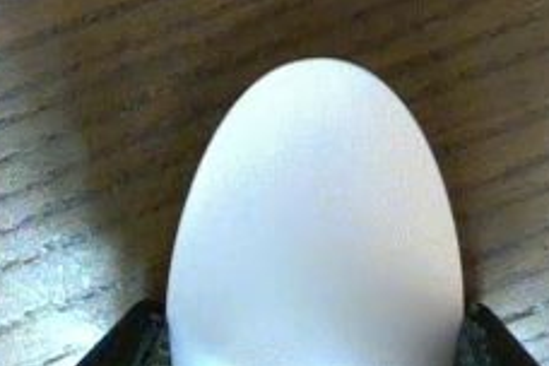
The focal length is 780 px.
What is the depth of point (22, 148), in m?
0.09
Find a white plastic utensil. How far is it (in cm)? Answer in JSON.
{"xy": [316, 278], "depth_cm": 8.6}
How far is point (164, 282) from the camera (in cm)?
9.4
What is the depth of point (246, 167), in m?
0.08
